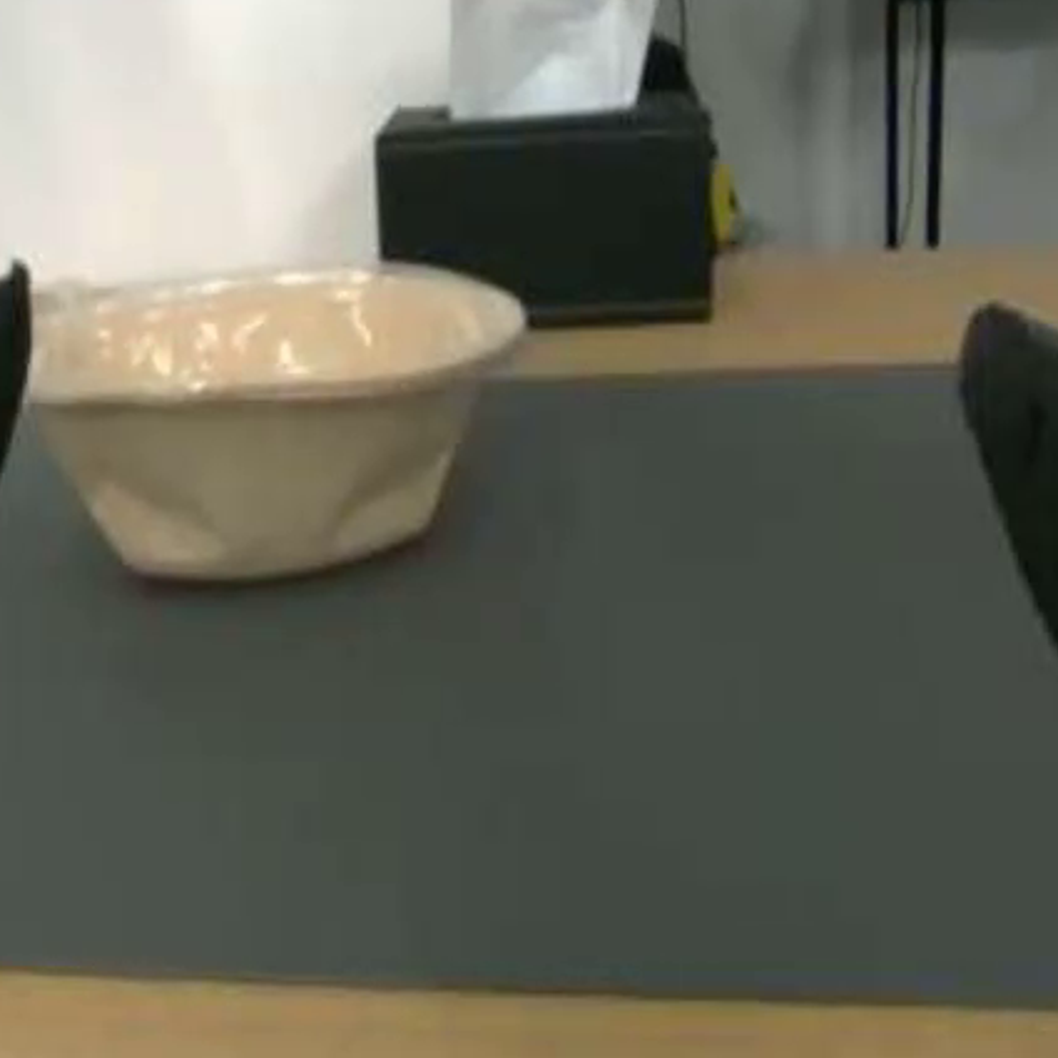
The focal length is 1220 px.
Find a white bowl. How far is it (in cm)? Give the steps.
Pixel: (247, 426)
Endpoints: (50, 447), (469, 406)
Span in the image = √((469 − 50)² + (447 − 406)²) = 421 px
Actual span ≈ 15.8 cm
Distance from the camera = focal length × actual span ÷ span in the image = 1220 × 15.8 ÷ 421 = 45.8 cm
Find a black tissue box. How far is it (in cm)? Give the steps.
Pixel: (578, 210)
Endpoints: (379, 220), (709, 205)
Span in the image = √((709 − 379)² + (220 − 205)²) = 330 px
Actual span ≈ 19.5 cm
Distance from the camera = focal length × actual span ÷ span in the image = 1220 × 19.5 ÷ 330 = 72.1 cm
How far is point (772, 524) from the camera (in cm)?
48.2
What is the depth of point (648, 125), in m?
0.707
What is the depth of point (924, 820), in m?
0.330
